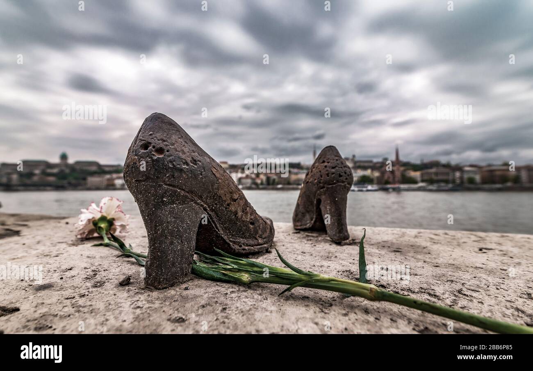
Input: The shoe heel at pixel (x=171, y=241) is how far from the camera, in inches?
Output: Its depth is about 9.3 in.
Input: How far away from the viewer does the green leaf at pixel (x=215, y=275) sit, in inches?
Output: The depth is 9.4 in.
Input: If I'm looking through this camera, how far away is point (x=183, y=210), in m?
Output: Looks like 0.244 m.
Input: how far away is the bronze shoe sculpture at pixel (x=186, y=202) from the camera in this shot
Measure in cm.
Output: Around 24.6 cm.
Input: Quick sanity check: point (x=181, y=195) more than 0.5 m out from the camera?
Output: no
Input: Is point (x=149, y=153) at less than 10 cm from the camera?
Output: no
